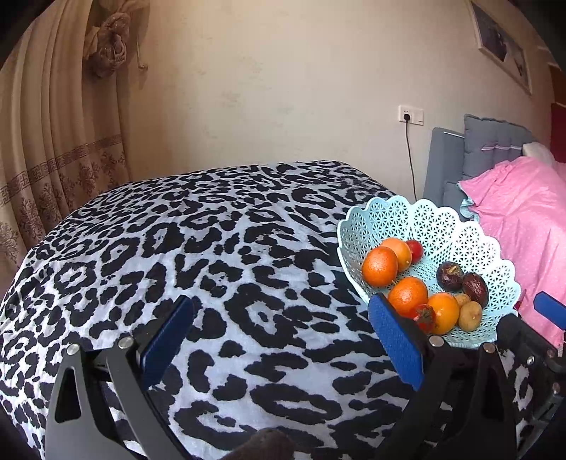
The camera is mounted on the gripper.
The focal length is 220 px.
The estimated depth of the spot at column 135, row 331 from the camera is 15.8 cm.
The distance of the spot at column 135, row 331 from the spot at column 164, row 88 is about 109.3 cm.
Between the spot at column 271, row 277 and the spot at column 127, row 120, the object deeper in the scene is the spot at column 127, row 120.
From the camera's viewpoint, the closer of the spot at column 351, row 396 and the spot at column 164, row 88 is the spot at column 351, row 396.
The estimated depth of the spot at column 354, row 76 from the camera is 80.1 cm.
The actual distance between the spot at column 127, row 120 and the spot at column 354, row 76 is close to 117.2 cm.
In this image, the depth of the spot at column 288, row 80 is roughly 81.3 cm.
